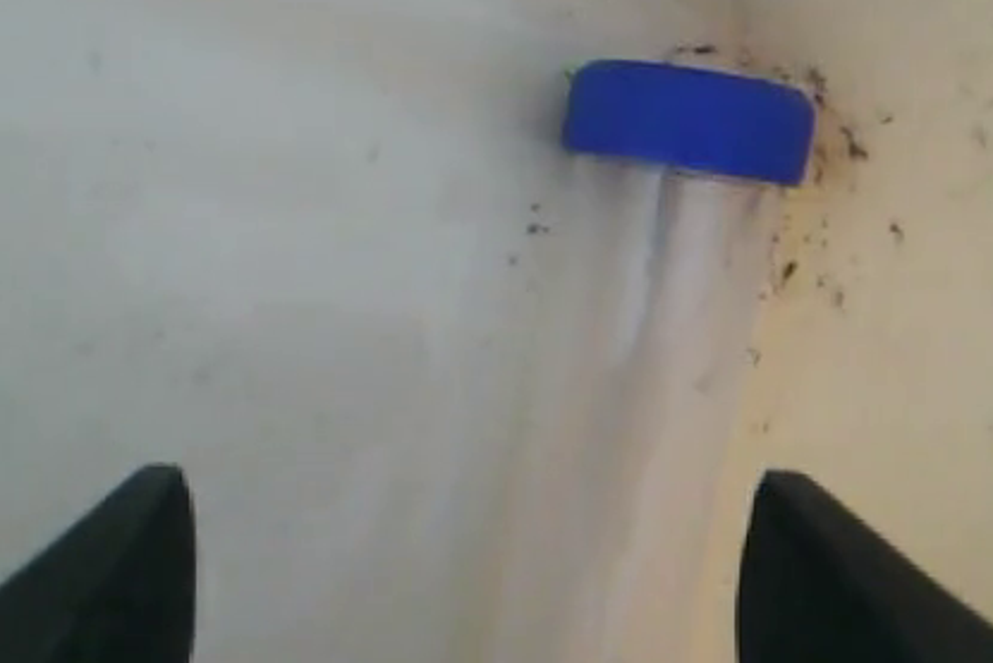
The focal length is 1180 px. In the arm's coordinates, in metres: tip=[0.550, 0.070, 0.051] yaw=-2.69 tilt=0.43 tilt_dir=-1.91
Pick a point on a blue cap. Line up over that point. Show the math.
Blue cap: at (709, 104)
Where the gripper would land: (373, 449)
Offset right in the image ≈ 0.037 m
Offset up in the image ≈ 0.048 m
Image right, in the arm's axes = (cos(yaw), sin(yaw)) = (cos(-2.69), sin(-2.69)) = (-0.900, -0.436)
Image up, in the arm's axes = (-sin(yaw), cos(yaw)) = (0.436, -0.900)
Move = offset right · image right + offset up · image up = 0.037 · (-0.900, -0.436) + 0.048 · (0.436, -0.900) = (-0.012, -0.059) m
New position = tip + move = (0.550, 0.070) + (-0.012, -0.059) = (0.538, 0.011) m
Distance to move = √((-0.012)² + (-0.059)²) = 0.060 m
Already lined up (within 0.02 m)? 0.060 ≥ 0.02, so no
